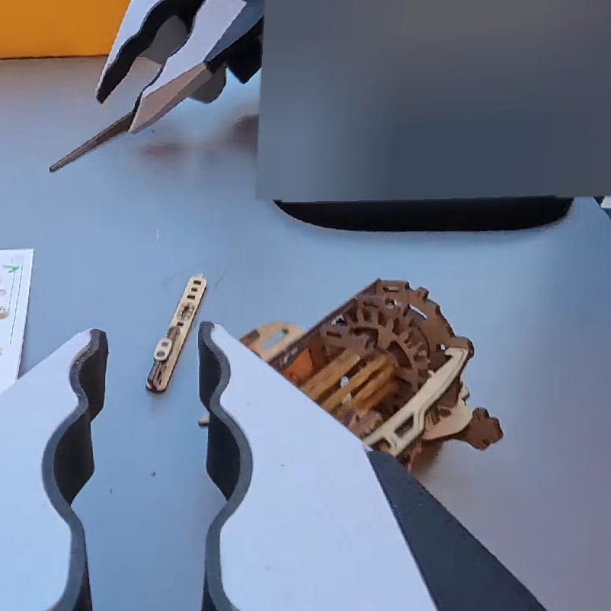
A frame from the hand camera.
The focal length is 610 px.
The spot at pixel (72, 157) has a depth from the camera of 40.7 centimetres.
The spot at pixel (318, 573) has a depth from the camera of 7.4 centimetres.
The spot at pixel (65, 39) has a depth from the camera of 51.1 centimetres.
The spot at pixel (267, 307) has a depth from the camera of 33.0 centimetres.
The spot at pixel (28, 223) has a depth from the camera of 35.3 centimetres.
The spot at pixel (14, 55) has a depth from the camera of 50.7 centimetres.
